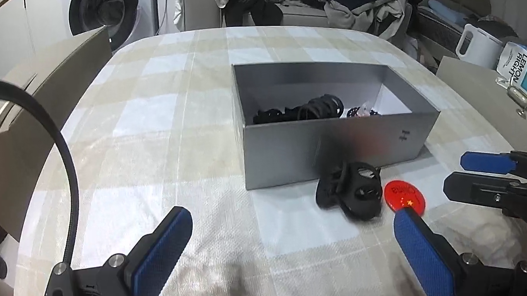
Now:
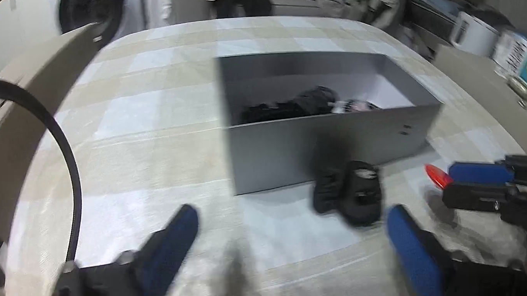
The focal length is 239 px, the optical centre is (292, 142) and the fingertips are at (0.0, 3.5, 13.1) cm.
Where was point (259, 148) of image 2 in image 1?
[270, 147]
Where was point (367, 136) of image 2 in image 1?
[369, 140]
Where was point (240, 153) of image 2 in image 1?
[251, 153]
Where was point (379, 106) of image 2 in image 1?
[380, 112]
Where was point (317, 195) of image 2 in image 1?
[322, 192]
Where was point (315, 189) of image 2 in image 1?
[321, 186]
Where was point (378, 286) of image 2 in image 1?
[375, 275]
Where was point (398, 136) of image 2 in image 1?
[398, 141]
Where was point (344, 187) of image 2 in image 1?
[346, 184]
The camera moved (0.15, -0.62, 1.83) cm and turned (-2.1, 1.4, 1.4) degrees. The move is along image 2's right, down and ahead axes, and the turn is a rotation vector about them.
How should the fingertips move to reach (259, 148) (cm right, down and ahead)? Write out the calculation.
Match in image 1: (270, 147)
Lens distortion: small
With the camera's turn undone = (270, 147) rotated by (2.1, -1.4, -1.4) degrees = (264, 139)
Disparity in y = 139 - 148 = -9 px, too small to triangulate
Depth ~ 14.3 cm
Right of the camera = (x - centre x) * depth / focal length = (259 - 292) * 14.3 / 239 = -2.0 cm
Down from the camera = (y - centre y) * depth / focal length = (148 - 142) * 14.3 / 239 = 0.4 cm
Offset = (right, down, depth) - fingertips = (-2.0, 0.4, 14.3) - (0.0, 3.5, 13.1) = (-2.0, -3.1, 1.2) cm
Between the fingers? no
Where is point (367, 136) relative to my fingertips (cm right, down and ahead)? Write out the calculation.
Match in image 1: (369, 140)
Lens distortion: small
With the camera's turn undone = (369, 140) rotated by (2.1, -1.4, -1.4) degrees = (363, 129)
Disparity in y = 129 - 136 = -7 px, too small to triangulate
Depth ~ 17.1 cm
Right of the camera ~ 5.6 cm
Down from the camera ~ -0.4 cm
Offset = (right, down, depth) - fingertips = (5.6, -0.4, 17.1) - (0.0, 3.5, 13.1) = (5.6, -3.9, 4.0) cm
Between the fingers? no
